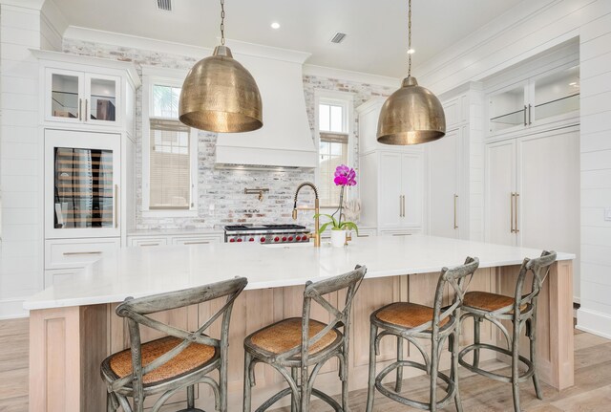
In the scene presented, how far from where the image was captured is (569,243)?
3549 mm

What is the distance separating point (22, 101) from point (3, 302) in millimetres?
2187

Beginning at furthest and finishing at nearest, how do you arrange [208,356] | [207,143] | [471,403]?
1. [207,143]
2. [471,403]
3. [208,356]

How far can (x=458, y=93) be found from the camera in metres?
4.71

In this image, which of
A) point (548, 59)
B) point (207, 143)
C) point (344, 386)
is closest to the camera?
point (344, 386)

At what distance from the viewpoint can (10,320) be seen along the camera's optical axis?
137 inches

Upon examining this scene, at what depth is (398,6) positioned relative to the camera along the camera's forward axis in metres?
3.68

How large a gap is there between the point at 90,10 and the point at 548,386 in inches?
221

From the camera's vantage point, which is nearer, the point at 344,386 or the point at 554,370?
the point at 344,386

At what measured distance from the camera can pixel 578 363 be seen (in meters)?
2.51

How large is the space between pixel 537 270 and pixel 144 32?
4.90m

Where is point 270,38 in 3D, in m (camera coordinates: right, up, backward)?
(-0.47, 2.24, -4.37)

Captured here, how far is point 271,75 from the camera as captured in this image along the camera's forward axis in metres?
4.64

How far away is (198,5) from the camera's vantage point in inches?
143

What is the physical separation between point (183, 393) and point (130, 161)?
10.7ft

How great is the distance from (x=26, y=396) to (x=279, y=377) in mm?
1652

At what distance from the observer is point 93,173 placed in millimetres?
3748

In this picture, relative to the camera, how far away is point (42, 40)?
365cm

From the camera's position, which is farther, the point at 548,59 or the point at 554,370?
the point at 548,59

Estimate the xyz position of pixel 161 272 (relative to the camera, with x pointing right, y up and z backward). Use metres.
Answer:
(-0.69, -0.32, -1.57)

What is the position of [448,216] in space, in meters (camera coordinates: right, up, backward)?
(2.15, -0.16, -4.91)

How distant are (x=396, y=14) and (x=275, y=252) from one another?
10.9ft

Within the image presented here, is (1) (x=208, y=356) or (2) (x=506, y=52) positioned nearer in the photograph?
(1) (x=208, y=356)
